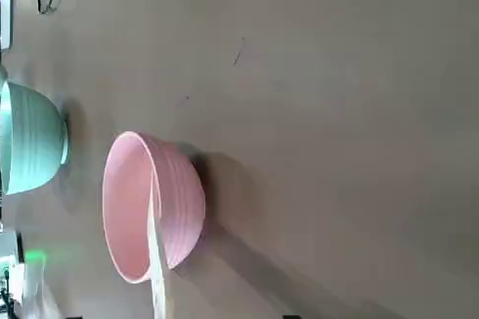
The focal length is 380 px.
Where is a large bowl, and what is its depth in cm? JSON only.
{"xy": [32, 127], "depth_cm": 60.4}
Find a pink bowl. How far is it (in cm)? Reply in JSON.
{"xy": [139, 156], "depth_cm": 33.3}
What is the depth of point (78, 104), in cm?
62.6
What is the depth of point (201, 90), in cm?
31.3
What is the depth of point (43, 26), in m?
0.871
